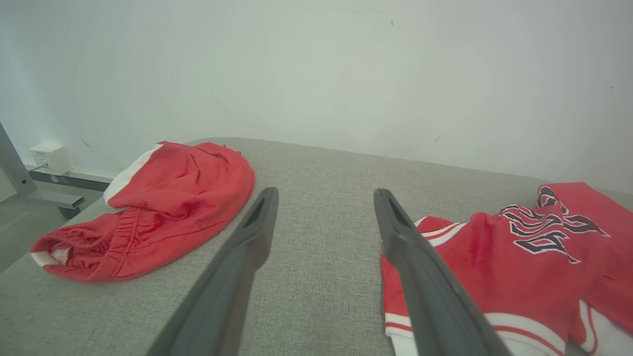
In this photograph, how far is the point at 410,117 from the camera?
2.019 ft

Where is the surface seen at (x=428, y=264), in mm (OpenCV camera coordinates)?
(33, 23, 69)

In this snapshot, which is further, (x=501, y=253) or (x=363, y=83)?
(x=363, y=83)

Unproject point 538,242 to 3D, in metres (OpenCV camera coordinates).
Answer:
(0.209, 0.052, 0.215)

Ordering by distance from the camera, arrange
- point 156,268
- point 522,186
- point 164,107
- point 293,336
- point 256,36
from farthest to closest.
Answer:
point 164,107 → point 256,36 → point 522,186 → point 156,268 → point 293,336

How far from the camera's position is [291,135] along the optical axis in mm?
666

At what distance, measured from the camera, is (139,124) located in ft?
2.238

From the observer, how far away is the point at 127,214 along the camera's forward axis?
233 mm

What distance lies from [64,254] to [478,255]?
0.393 metres

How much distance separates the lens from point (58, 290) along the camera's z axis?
19.3cm

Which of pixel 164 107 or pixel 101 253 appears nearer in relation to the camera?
pixel 101 253

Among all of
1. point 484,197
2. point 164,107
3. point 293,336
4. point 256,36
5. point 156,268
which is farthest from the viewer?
point 164,107

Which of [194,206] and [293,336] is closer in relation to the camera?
[293,336]

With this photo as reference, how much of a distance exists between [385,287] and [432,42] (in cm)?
56.5

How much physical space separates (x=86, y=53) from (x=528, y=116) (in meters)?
1.168

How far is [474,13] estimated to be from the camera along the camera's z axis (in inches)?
19.53

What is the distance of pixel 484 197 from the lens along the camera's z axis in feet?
1.187

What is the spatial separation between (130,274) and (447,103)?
0.691 m

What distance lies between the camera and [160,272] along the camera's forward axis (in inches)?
8.37

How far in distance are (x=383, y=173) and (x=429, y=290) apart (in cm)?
34.7

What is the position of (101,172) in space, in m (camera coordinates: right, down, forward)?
(-0.729, -0.053, 0.778)

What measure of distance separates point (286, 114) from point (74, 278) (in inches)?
21.18

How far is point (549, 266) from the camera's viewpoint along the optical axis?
194 mm
